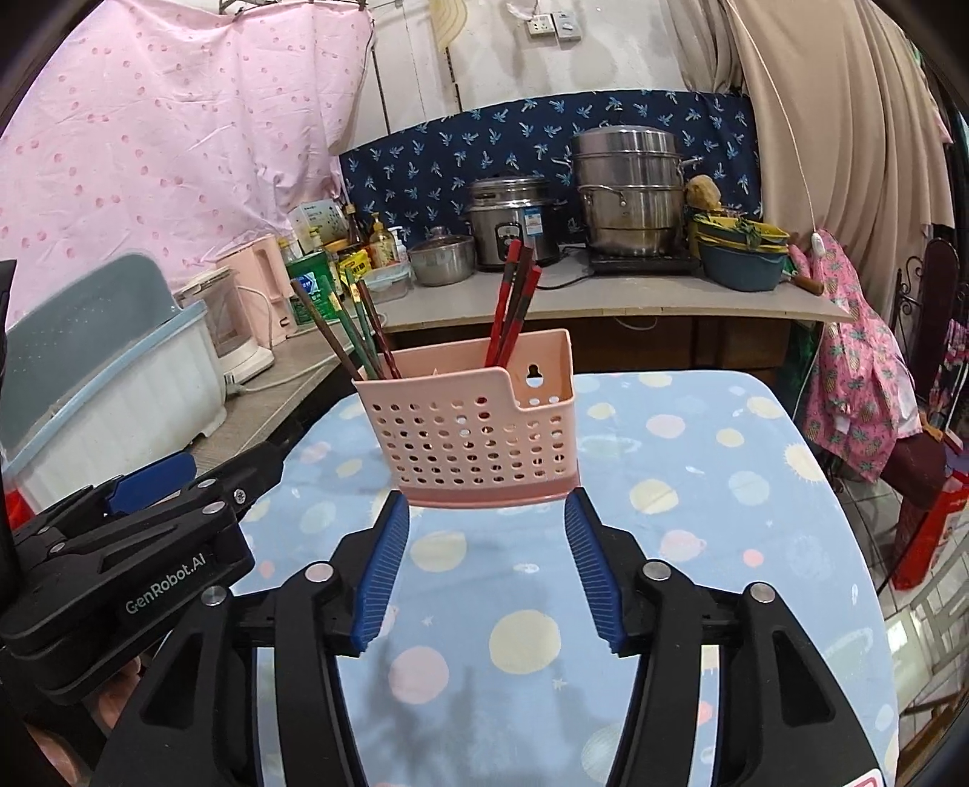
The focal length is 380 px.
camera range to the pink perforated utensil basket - 0.316 metres
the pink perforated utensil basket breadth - 0.177 metres
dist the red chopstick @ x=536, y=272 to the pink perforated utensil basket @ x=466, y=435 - 0.147 metres
